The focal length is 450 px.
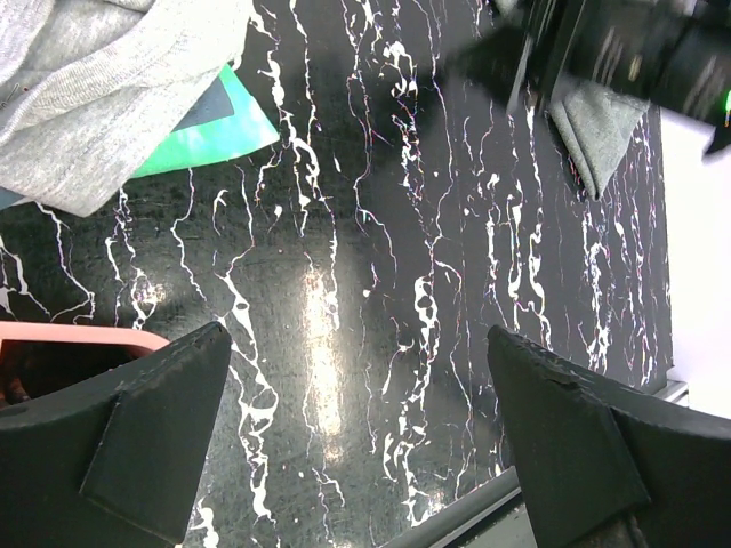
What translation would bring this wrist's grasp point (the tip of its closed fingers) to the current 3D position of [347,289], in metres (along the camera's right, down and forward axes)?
(-0.012, -0.011, 0.174)

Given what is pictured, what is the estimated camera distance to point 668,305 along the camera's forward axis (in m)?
0.721

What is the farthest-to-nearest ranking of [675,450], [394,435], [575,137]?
[575,137] > [394,435] > [675,450]

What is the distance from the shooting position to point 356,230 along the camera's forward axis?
0.329 meters

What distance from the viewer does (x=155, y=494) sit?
9.4cm

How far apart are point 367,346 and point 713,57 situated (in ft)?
0.900

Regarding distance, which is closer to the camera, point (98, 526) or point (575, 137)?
point (98, 526)

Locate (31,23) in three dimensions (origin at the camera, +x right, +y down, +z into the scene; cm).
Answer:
(-12.4, -9.4, 16.3)

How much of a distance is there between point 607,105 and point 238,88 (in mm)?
452

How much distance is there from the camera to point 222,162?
0.266 m

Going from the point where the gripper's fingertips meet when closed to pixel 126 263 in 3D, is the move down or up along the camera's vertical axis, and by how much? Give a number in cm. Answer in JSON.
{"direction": "up", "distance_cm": 2.7}

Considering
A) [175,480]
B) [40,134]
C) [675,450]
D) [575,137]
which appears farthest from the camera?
[575,137]

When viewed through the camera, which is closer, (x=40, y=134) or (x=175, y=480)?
(x=175, y=480)

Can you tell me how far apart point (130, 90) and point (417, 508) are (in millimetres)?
352

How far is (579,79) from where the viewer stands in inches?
11.90

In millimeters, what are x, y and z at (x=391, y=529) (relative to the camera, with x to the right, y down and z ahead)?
(19, 196, 346)

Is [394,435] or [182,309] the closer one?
[182,309]

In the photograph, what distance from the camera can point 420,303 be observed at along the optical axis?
1.209ft

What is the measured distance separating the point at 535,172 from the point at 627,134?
8.95 inches

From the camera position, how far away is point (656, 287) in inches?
27.05

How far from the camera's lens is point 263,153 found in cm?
28.3

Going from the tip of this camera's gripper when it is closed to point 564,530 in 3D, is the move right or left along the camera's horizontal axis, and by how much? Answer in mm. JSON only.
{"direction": "right", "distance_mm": 45}

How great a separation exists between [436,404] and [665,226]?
574mm

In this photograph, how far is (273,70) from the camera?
0.944 ft

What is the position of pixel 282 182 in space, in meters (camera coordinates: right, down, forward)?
(-0.055, -0.063, 0.291)

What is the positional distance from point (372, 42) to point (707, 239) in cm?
66.8

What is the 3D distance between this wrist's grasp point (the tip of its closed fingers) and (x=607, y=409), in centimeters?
8.2
